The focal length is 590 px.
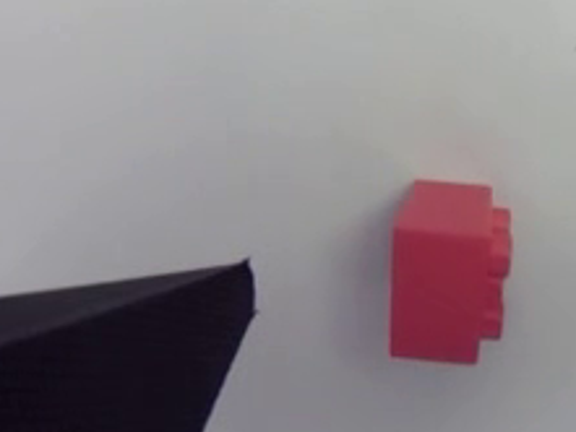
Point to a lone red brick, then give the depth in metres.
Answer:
[454,266], 0.113 metres

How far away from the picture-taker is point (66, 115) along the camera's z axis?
0.568 feet

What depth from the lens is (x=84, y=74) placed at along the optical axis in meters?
0.166

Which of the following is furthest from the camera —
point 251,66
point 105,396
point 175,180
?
point 175,180

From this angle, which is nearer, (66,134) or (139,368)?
(139,368)

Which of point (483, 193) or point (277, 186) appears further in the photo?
point (277, 186)

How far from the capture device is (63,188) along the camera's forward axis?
184mm

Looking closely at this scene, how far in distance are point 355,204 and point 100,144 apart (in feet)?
0.260

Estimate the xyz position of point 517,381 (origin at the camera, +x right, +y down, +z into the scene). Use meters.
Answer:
(0.062, 0.049, 0.155)

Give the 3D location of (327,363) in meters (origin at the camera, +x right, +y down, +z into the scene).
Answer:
(0.010, 0.044, 0.172)

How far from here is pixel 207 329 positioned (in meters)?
0.097

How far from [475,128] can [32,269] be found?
16.1 cm

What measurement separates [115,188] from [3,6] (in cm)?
7.1

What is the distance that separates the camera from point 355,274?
0.519 ft

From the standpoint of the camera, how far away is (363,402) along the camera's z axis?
0.571ft

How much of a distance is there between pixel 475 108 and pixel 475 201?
2.3 cm

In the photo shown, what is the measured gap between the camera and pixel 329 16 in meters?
0.135

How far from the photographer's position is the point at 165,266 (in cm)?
17.9
